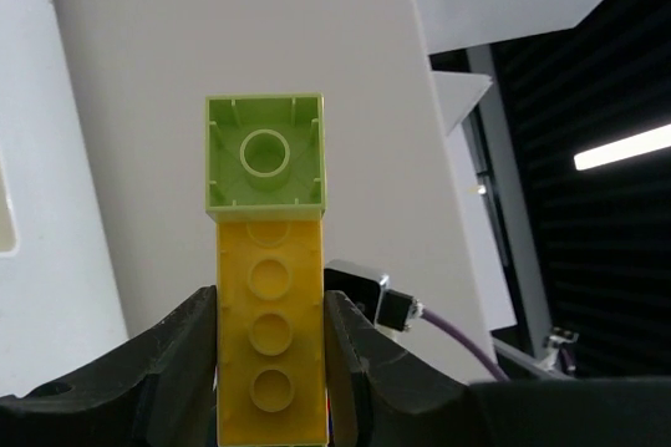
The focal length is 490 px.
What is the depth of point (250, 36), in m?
0.744
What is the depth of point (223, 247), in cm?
14.1
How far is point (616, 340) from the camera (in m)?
3.375
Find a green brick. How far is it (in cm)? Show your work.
Pixel: (265, 169)
Edge pixels: (264, 96), (266, 220)
Size in the image = sqrt((266 - 264)**2 + (220 - 96)**2) = 124 px
Physical size ~ 3.3 cm
Depth = focal length * physical size / size in the image = 490 * 3.3 / 124 = 13.0 cm
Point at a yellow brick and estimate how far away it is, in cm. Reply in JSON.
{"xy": [272, 362], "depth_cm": 13.7}
